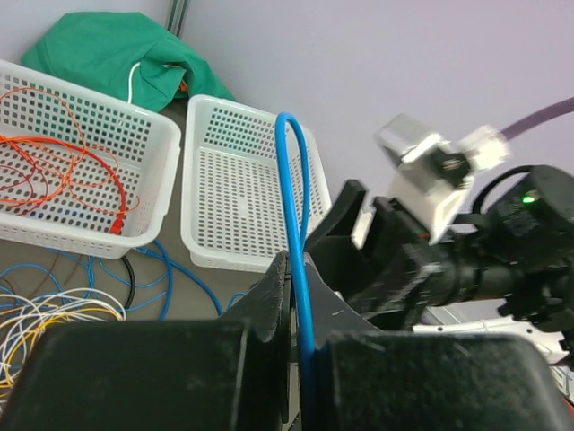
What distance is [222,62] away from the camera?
0.800 m

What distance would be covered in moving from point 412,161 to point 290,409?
146 millimetres

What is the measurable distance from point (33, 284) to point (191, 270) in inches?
8.16

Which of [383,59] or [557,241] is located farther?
[383,59]

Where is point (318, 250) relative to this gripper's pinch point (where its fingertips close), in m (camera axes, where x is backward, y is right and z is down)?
(-0.113, 0.019, 0.006)

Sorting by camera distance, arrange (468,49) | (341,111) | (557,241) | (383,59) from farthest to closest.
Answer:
1. (341,111)
2. (383,59)
3. (468,49)
4. (557,241)

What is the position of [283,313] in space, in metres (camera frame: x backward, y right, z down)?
(-0.085, -0.002, 0.024)

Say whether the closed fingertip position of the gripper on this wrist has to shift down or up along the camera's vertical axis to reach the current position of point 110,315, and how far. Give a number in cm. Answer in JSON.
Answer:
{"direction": "down", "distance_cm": 11.4}

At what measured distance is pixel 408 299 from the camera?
0.684 feet

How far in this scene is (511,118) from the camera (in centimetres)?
56.1

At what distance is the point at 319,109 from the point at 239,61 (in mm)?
216

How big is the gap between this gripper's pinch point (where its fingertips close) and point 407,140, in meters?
0.105

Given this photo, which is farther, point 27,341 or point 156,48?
point 156,48

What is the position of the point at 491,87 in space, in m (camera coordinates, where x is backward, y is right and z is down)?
(-0.556, 0.320, -0.206)

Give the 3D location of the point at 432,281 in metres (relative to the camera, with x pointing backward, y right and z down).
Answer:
(-0.210, 0.085, 0.039)

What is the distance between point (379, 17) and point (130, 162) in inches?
19.58

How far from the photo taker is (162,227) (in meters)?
0.582

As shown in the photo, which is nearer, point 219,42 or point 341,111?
point 341,111

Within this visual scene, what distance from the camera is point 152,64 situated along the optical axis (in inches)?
24.90

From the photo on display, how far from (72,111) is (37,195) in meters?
0.144

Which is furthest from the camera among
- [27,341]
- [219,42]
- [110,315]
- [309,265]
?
[219,42]

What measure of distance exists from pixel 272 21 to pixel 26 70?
432 millimetres

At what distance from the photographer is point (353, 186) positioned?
264 mm

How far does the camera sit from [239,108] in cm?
68.9

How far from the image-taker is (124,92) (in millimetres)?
586

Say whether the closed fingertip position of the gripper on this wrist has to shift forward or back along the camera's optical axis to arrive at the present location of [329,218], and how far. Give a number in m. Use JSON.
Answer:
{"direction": "forward", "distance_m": 0.121}

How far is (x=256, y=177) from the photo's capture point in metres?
0.747
